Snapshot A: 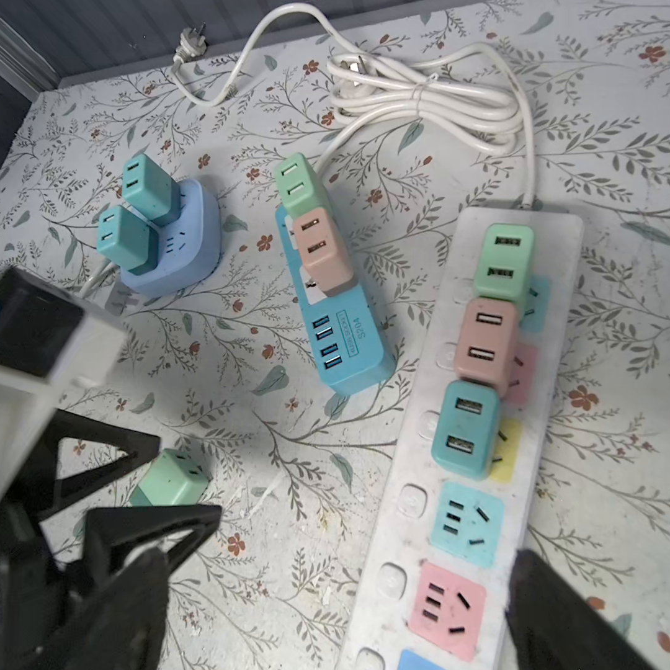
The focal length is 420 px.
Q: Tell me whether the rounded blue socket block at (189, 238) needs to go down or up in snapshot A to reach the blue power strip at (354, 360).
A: Down
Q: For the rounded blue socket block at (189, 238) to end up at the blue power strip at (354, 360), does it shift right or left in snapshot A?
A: Right
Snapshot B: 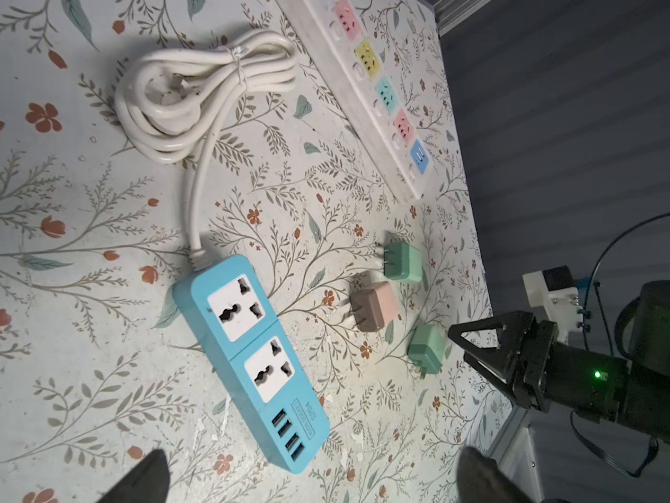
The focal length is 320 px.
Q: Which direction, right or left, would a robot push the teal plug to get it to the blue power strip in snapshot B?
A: Left
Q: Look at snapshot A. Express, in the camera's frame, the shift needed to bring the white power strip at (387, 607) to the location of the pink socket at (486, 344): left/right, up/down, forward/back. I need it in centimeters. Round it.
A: Right by 5 cm, up by 14 cm and back by 2 cm
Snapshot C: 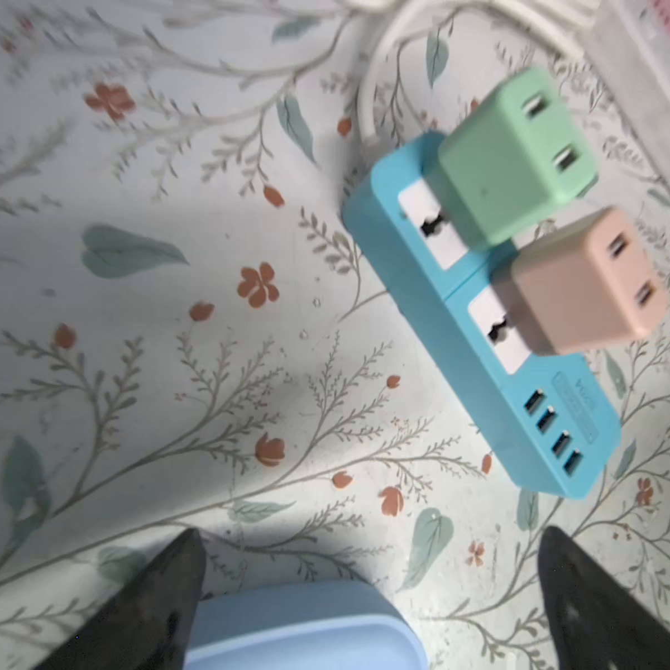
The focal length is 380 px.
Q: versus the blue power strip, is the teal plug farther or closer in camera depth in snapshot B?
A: Farther
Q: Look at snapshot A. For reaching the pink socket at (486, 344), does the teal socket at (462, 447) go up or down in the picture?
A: Up
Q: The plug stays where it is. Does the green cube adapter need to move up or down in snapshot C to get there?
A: Down
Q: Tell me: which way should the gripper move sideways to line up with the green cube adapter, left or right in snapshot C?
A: Right
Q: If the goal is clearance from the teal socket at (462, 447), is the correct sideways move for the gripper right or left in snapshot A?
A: Left
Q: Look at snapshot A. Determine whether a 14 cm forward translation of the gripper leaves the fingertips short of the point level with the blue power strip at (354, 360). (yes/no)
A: Yes
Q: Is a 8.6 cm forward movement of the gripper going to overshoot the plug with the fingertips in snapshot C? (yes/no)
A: Yes
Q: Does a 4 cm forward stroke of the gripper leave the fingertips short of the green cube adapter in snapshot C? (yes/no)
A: Yes
